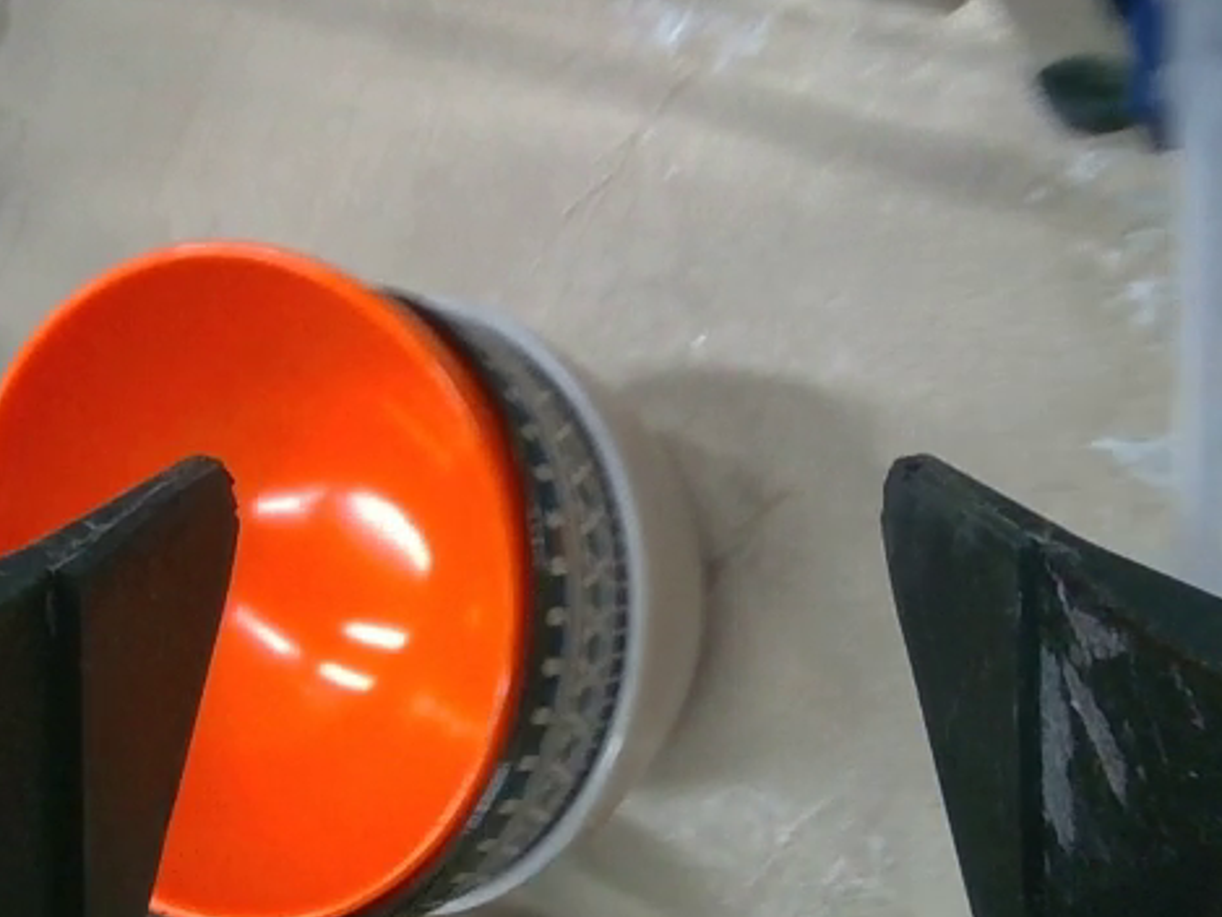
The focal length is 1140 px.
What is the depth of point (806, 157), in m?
0.25
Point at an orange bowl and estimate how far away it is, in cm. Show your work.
Location: (222, 352)
Endpoints: (106, 274), (436, 854)
Apparent size = √((436 - 106)² + (854 - 274)²) = 667 px
Physical size ≈ 10.9 cm
Depth = focal length × physical size / apparent size = 1140 × 10.9 / 667 = 18.6 cm
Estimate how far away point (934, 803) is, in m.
0.21
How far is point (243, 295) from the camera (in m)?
0.19
